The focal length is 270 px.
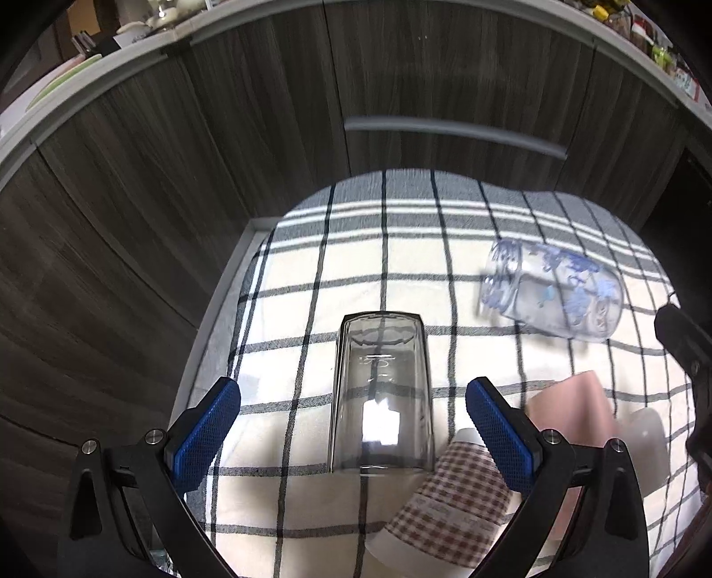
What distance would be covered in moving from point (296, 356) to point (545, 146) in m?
0.73

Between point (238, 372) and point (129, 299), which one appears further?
point (129, 299)

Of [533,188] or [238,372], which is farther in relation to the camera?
[533,188]

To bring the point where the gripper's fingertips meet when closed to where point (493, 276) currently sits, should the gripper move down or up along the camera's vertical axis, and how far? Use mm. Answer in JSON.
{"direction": "up", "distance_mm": 55}

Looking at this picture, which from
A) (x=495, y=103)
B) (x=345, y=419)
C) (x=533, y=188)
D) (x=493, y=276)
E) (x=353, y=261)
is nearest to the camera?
(x=345, y=419)

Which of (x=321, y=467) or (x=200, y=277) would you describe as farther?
(x=200, y=277)

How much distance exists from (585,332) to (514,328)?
2.62 inches

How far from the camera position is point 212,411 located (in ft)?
0.26

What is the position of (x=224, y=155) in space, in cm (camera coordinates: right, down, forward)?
(-38.3, -44.0, 66.6)

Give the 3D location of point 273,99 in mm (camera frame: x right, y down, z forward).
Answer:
(-192, -494, 507)

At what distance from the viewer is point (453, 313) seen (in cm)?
21.9

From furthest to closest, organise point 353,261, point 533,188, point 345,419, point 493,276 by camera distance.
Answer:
1. point 533,188
2. point 353,261
3. point 493,276
4. point 345,419

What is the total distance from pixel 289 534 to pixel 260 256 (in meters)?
0.26

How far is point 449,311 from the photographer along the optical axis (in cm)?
22.1

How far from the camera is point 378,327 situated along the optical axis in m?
0.15

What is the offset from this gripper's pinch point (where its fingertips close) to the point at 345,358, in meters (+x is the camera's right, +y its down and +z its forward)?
(-0.004, -0.005, 0.017)

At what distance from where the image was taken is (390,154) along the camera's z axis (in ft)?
2.02

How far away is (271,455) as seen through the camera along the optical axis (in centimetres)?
17.4

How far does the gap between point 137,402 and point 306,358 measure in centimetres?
54.3

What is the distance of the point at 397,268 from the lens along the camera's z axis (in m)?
0.25

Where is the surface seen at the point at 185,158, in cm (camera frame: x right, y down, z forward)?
(-42.3, -36.7, 52.9)

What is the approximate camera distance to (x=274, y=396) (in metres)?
0.20

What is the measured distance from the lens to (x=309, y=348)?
0.22 meters

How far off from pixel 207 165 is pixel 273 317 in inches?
25.47

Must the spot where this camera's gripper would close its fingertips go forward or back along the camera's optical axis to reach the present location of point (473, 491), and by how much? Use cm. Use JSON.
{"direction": "back", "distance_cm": 2.5}

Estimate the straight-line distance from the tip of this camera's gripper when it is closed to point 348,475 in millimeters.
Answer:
91

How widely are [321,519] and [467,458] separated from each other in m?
0.11
